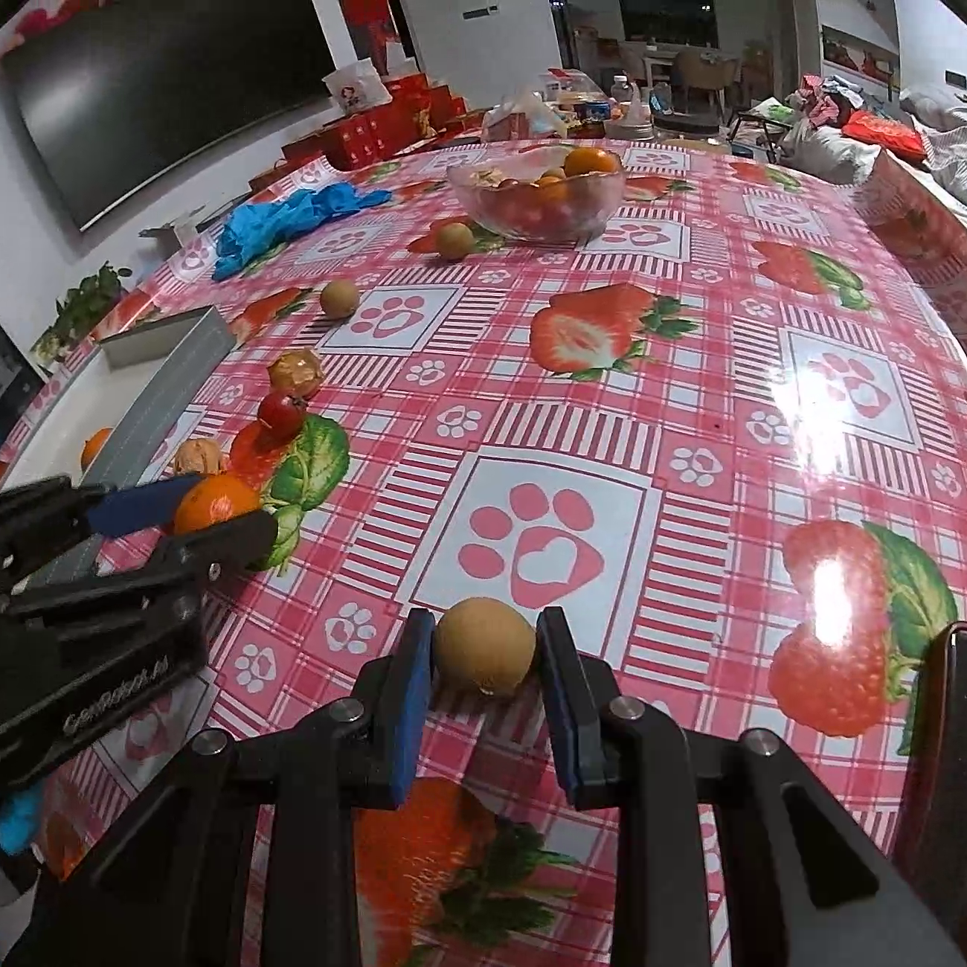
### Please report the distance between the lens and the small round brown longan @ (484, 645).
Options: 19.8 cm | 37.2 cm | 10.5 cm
10.5 cm

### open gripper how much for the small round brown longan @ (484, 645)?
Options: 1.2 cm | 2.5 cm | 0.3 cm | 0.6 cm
2.5 cm

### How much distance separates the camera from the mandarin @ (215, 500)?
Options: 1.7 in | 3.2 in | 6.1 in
6.1 in

